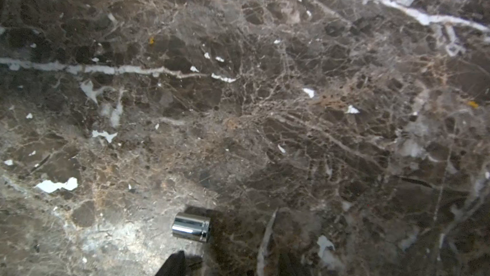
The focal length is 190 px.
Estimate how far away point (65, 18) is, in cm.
15.0
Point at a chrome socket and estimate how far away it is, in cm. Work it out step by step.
Pixel: (192, 227)
Endpoints: (173, 223), (209, 230)
Span in the image = √((209 − 173)² + (230 − 223)²) = 37 px
Physical span ≈ 2.2 cm
Depth = focal length × physical span ÷ span in the image = 190 × 2.2 ÷ 37 = 11.3 cm
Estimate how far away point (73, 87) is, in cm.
14.1
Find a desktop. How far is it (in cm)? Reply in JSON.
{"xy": [314, 123], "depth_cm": 12.5}
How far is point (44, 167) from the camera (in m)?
0.134
